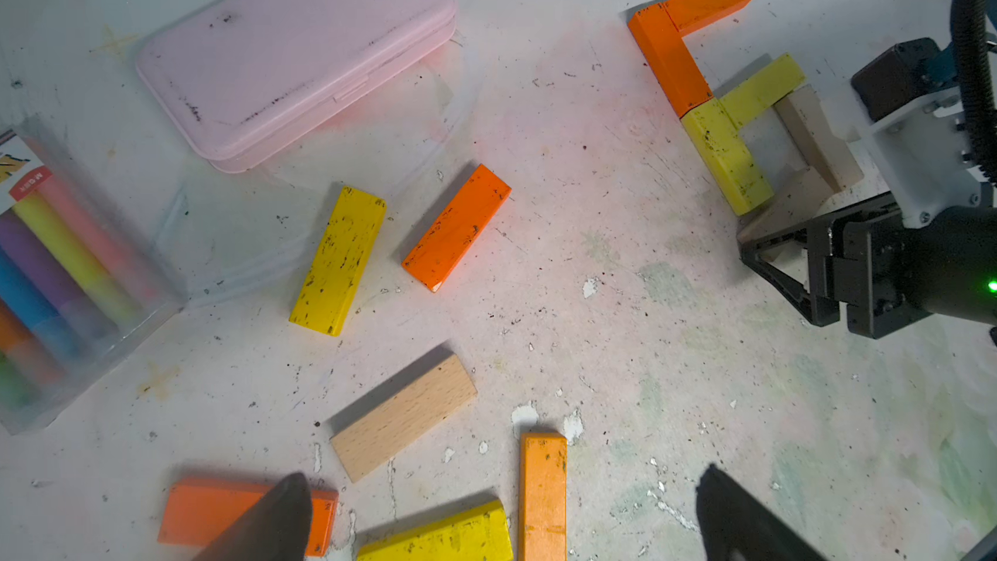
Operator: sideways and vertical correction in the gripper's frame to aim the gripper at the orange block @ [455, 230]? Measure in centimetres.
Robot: 3.3 centimetres left / 2.1 centimetres down
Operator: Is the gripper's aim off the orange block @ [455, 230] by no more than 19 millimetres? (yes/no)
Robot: no
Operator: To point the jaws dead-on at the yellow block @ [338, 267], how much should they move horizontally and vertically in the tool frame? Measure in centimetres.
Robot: 10.6 centimetres left / 3.3 centimetres down
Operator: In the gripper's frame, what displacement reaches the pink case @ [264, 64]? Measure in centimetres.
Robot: 15.2 centimetres left / 7.5 centimetres up / 21.2 centimetres forward
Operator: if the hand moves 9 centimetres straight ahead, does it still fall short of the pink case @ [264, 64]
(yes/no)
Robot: yes
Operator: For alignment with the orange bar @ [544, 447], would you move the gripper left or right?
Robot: right
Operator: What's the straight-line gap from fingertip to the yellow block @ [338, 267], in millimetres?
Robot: about 194 millimetres
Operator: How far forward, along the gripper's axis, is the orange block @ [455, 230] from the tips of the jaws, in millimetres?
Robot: about 184 millimetres
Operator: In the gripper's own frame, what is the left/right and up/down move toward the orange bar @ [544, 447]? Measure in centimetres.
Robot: 2.6 centimetres right / 13.2 centimetres down
